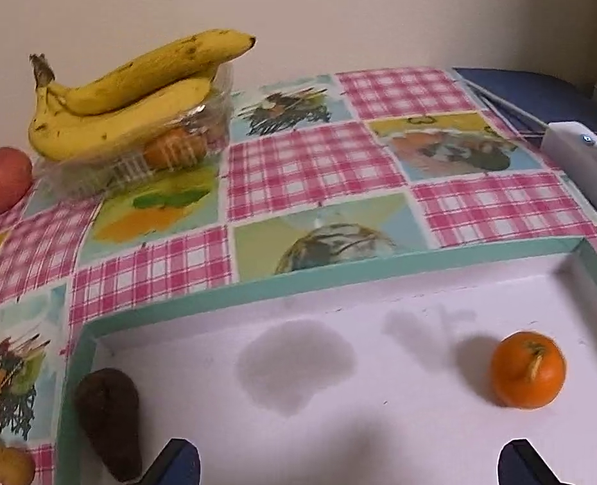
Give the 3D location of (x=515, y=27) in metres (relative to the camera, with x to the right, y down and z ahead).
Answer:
(0.265, -0.307, 0.410)

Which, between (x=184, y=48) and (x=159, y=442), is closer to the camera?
(x=159, y=442)

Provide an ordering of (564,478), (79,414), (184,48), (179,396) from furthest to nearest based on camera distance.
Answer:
(184,48) → (179,396) → (79,414) → (564,478)

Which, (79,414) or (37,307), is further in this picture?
(37,307)

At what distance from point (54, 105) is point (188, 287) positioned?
0.246m

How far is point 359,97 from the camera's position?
395 mm

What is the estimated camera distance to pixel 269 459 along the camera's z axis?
158mm

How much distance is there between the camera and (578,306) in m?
0.187

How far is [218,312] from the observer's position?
204 millimetres

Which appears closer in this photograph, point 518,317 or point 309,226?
point 518,317

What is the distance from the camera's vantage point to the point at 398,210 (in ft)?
0.825

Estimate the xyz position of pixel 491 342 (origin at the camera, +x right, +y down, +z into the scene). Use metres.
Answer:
(0.100, 0.049, 0.182)

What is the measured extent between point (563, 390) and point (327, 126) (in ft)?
0.963

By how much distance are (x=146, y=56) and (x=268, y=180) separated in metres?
0.174

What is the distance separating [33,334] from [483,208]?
1.084 feet

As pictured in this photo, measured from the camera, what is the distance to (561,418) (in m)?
0.145

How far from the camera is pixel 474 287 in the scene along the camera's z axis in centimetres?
20.7

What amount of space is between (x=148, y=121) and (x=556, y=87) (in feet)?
1.587

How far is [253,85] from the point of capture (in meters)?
0.447

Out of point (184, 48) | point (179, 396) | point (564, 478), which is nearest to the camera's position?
point (564, 478)

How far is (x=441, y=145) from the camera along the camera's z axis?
30.4 cm

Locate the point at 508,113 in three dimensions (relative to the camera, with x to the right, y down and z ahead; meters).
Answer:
(0.209, -0.147, 0.357)

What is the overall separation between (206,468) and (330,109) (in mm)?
336
